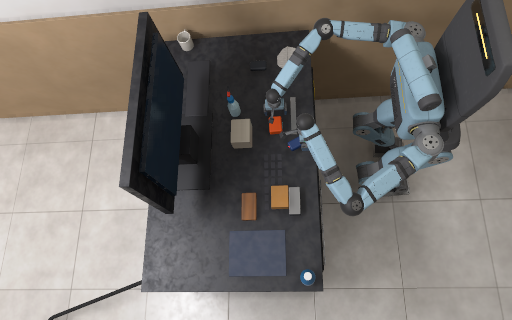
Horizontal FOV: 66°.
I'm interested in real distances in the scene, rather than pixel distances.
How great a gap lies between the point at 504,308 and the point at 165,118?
2.460 m

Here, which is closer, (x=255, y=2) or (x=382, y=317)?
(x=255, y=2)

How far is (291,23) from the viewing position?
2.319 metres

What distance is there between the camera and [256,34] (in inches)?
92.87

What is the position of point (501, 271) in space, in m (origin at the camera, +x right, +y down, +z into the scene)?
(1.639, 0.744, 2.642)

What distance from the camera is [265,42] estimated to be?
91.84 inches

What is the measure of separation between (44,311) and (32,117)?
5.431 feet

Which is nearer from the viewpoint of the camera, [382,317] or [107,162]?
[382,317]

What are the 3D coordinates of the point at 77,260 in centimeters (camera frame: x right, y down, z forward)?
(-136.5, 76.9, 302.7)

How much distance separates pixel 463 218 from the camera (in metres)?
2.781

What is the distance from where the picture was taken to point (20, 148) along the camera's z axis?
11.200 feet

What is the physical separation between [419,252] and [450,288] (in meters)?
0.291

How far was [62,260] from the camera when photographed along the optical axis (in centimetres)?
304.1

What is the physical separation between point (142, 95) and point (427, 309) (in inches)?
89.60

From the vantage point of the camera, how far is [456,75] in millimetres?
1635

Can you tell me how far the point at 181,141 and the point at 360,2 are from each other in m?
1.225

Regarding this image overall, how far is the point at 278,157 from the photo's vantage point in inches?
82.17

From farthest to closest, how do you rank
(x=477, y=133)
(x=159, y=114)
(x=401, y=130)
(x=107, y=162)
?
1. (x=107, y=162)
2. (x=477, y=133)
3. (x=401, y=130)
4. (x=159, y=114)

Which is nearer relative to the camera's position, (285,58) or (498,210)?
(285,58)

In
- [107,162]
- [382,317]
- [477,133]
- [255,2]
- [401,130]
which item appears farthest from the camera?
[107,162]

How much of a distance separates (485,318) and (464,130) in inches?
52.00

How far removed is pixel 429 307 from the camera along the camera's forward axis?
262.5 cm

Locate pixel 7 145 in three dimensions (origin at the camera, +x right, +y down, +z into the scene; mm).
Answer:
(-2160, -126, 3440)
